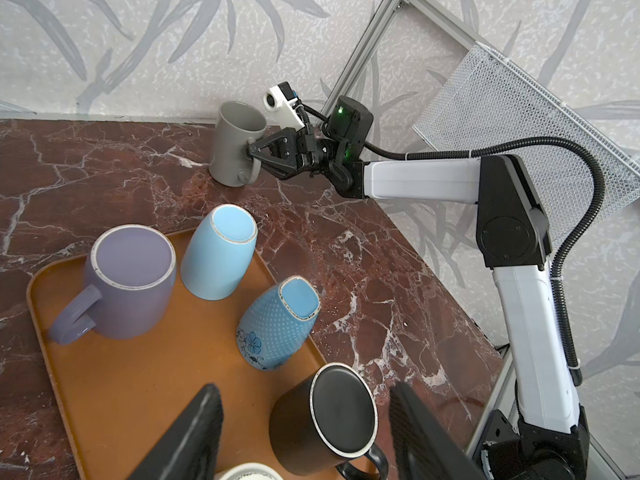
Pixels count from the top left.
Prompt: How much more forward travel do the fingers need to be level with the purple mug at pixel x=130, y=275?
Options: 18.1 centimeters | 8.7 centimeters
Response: 18.1 centimeters

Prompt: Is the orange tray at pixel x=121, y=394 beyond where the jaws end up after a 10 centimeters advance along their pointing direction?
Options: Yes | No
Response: Yes

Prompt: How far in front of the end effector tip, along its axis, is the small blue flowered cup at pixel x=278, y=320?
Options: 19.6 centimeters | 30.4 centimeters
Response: 19.6 centimeters

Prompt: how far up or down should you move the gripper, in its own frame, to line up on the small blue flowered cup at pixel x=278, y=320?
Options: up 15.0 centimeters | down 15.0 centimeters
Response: down 15.0 centimeters

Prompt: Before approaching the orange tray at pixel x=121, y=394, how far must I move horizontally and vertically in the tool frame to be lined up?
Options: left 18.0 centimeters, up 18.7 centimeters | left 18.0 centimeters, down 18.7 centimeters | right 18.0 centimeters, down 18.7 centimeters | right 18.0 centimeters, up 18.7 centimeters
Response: left 18.0 centimeters, down 18.7 centimeters

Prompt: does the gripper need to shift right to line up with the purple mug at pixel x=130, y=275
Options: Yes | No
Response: No

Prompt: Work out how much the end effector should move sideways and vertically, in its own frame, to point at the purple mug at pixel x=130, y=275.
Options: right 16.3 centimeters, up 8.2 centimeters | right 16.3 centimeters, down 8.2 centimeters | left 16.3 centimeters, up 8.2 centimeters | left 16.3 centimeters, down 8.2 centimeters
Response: left 16.3 centimeters, down 8.2 centimeters

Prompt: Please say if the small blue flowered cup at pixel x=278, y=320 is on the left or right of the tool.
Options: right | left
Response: left

